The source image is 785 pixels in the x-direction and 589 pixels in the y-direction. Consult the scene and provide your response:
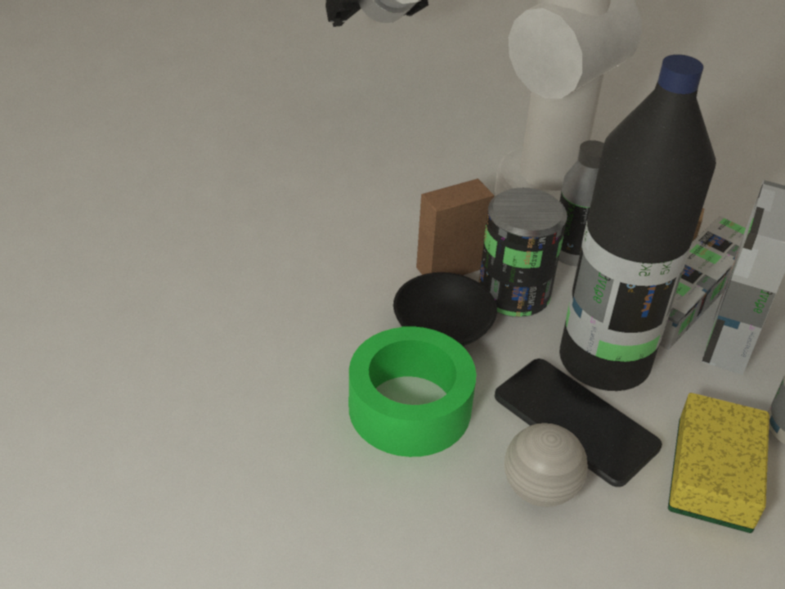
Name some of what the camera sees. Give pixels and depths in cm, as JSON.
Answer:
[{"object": "phone", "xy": [582, 415], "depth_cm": 85.9}, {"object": "can", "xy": [522, 249], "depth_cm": 89.8}]

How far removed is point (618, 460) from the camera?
0.824 meters

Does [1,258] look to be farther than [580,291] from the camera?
Yes

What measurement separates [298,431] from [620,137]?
0.366 m

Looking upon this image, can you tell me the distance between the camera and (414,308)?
954 mm

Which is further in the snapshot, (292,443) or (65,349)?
(65,349)

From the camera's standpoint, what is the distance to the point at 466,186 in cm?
95.7

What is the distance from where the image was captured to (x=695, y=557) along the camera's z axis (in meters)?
0.766

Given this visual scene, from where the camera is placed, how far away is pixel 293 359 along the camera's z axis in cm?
90.9

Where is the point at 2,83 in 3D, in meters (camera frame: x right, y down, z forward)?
(-0.501, -0.271, 1.248)

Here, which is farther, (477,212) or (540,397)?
(477,212)

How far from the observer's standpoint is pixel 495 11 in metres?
1.447

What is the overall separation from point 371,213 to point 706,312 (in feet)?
1.214

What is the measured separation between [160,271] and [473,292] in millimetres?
320

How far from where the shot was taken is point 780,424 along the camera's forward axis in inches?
33.14

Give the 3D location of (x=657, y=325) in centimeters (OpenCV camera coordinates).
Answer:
(23.1, 2.7, 84.7)

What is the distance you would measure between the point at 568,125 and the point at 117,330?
49.8cm

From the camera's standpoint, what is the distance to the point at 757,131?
48.35 inches
